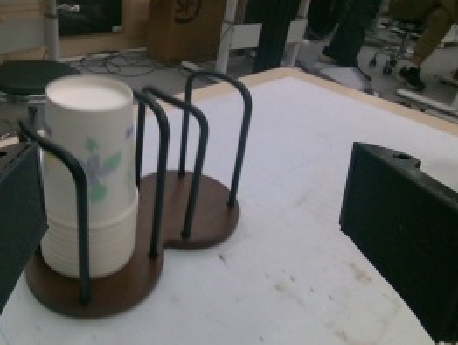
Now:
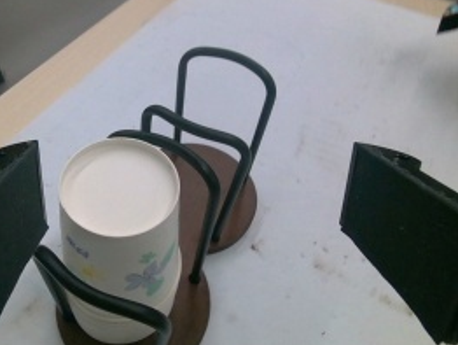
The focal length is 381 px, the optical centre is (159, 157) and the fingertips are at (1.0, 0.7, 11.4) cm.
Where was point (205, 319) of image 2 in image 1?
[148, 286]
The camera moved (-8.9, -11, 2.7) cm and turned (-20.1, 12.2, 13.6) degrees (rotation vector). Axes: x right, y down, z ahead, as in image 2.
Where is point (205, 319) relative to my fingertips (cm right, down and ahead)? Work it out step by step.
Match in image 1: (148, 286)
Lens distortion: small
Without the rotation = (148, 286) rotated by (20.1, -12.2, -13.6) degrees = (82, 158)
Parallax in y = 158 - 319 = -161 px
Pixels from centre = 158 - 157 = 1 px
Depth = (focal length * move down - pixels from centre * move ahead) / parallax = (381 * (-11) - 1 * 2.7) / (-161) = (-4191 - 2.7) / (-161) = -4193.7 / (-161) = 26.0 cm
Right of the camera = (x - centre x) * depth / focal length = (205 - 159) * 26.0 / 381 = 3.1 cm
Down from the camera = (y - centre y) * depth / focal length = (319 - 157) * 26.0 / 381 = 11.1 cm
From the fingertips = (right, down, depth) - fingertips = (3.1, 11.1, 26.0) - (1.0, 0.7, 11.4) = (2.1, 10.4, 14.6) cm
Between the fingers? no
